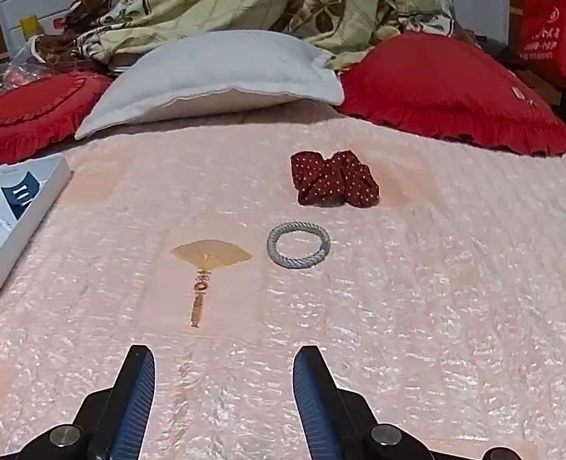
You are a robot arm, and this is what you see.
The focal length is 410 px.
How far are the point at (x=293, y=135) and the point at (x=45, y=312) from each other? (Unit: cm)
Answer:
Roughly 39.0 cm.
How far are the point at (x=535, y=357) and the point at (x=535, y=144) from each other? (Unit: cm)
Answer:
Roughly 36.8 cm.
How far are the point at (x=5, y=42) and the point at (x=41, y=383) from each other? (Unit: cm)
Answer:
Roughly 147.1 cm.
Taking the point at (x=41, y=383) as the reference, how far behind it is the point at (x=45, y=312) in depth? (Unit: cm)
Answer:
Roughly 5.8 cm.
Quick one: the point at (x=535, y=144) or the point at (x=535, y=357), which is farther out from the camera?
Answer:
The point at (x=535, y=144).
